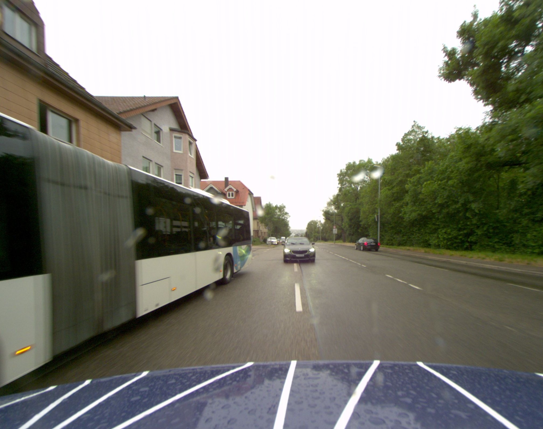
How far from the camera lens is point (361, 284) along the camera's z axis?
7.96 m

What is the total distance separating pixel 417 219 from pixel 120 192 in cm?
2551

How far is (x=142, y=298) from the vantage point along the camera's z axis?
4.20 meters

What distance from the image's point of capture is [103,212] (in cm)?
369

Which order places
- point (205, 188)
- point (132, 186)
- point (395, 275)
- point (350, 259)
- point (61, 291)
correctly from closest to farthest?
point (61, 291)
point (132, 186)
point (395, 275)
point (350, 259)
point (205, 188)

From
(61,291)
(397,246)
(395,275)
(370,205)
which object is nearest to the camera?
(61,291)

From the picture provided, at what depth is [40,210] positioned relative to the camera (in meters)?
2.90

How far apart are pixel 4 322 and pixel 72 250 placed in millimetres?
982

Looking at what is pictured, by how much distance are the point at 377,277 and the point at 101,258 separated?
29.2ft

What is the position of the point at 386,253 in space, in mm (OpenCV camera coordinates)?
(11861, 3952, 23735)

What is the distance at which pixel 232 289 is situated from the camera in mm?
7890

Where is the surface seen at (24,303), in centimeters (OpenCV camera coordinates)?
(-235, 87, 253)

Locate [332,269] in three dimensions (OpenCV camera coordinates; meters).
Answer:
(3.08, 2.73, 11.75)

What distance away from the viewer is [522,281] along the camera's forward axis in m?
8.29

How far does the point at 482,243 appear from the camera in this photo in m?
16.9

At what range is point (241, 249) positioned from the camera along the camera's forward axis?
9840mm

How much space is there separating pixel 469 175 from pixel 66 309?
23.0 metres

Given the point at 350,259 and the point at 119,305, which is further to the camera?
the point at 350,259

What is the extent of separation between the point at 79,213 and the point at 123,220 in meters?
0.69

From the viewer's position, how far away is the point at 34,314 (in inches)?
103

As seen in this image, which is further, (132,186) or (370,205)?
(370,205)

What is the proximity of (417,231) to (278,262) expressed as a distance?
1905 cm

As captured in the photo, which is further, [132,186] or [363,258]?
[363,258]
